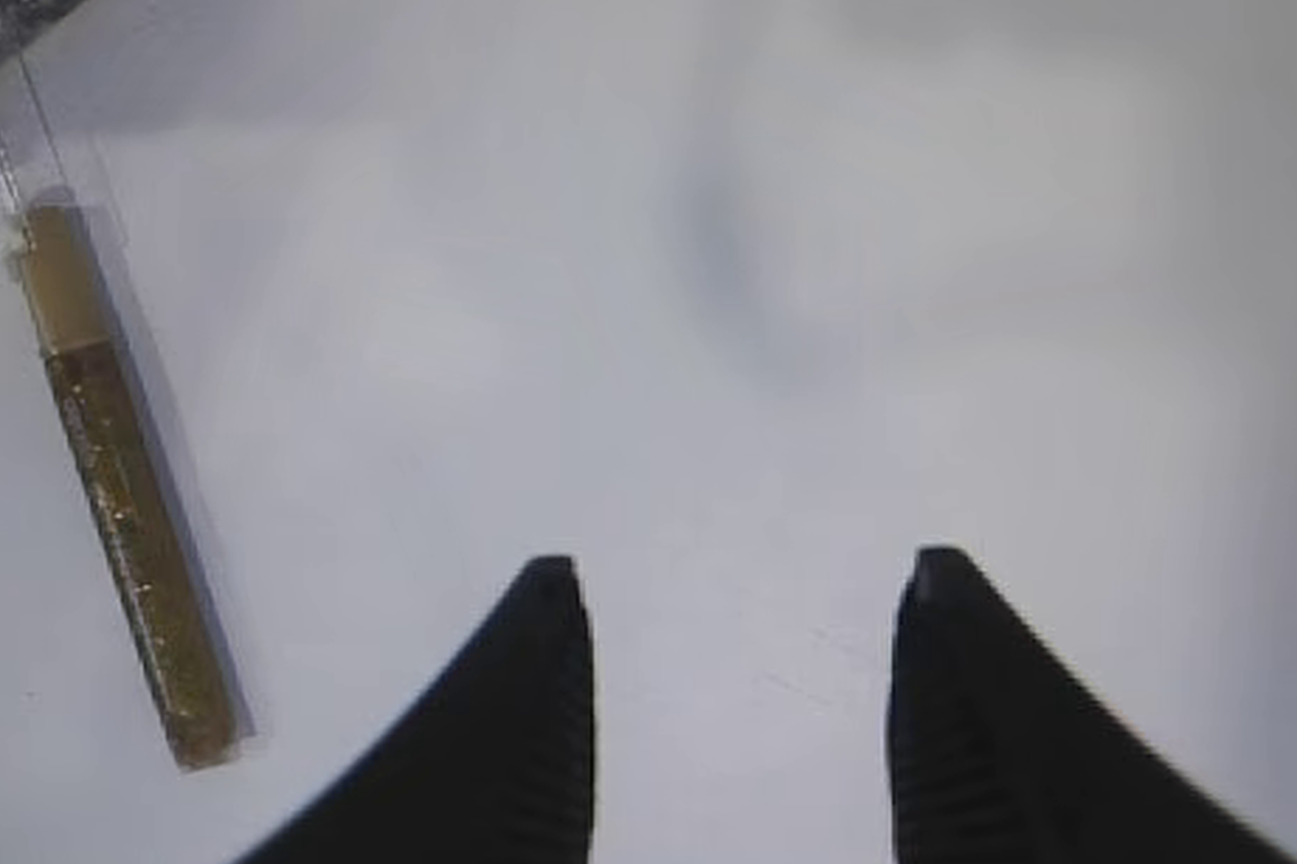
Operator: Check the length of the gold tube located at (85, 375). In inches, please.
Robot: 5.1 in.
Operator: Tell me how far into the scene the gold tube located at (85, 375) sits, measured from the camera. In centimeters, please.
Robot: 30.5 cm.
